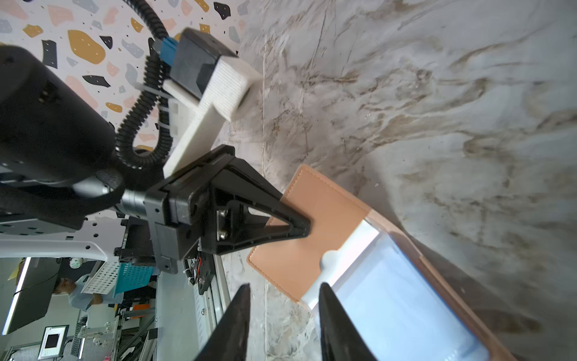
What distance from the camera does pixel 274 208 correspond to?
0.153 metres

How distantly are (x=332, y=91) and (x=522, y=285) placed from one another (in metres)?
0.193

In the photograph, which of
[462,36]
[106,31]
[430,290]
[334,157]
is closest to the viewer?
[430,290]

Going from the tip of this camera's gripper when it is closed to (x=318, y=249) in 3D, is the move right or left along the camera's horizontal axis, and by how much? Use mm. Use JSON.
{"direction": "right", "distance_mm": 28}

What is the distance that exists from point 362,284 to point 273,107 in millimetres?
258

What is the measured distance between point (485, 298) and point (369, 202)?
79 mm

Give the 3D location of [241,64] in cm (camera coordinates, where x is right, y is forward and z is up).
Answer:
(-2.6, 12.3, 6.5)

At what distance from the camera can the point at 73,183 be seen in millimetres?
139

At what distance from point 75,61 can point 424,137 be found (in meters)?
0.707

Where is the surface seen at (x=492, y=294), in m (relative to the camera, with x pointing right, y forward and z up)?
(0.103, 0.100, -0.054)

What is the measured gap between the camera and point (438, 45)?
0.466ft

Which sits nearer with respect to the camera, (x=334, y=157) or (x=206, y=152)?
(x=206, y=152)

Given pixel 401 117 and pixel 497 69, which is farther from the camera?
pixel 401 117

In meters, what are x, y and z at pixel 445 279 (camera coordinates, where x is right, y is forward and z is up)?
(0.092, 0.115, -0.054)

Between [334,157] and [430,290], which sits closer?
[430,290]

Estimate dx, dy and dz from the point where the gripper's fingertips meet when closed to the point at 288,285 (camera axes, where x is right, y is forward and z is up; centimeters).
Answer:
(0.4, 8.6, -3.8)

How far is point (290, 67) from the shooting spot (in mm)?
300

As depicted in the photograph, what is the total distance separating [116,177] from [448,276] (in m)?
0.231

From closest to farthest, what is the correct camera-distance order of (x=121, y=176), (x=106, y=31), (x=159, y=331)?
(x=121, y=176)
(x=106, y=31)
(x=159, y=331)

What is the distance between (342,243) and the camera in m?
0.157

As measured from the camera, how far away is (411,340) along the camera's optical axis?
0.113m

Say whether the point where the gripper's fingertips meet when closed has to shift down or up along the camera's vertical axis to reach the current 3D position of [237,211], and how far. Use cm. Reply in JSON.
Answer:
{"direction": "up", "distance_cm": 2.5}

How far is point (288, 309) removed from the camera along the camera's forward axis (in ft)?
0.696

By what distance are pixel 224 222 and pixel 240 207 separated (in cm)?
1.7

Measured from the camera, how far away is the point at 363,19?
202 millimetres

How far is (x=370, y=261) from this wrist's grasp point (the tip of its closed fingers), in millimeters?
77

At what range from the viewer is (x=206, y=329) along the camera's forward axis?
0.356 meters
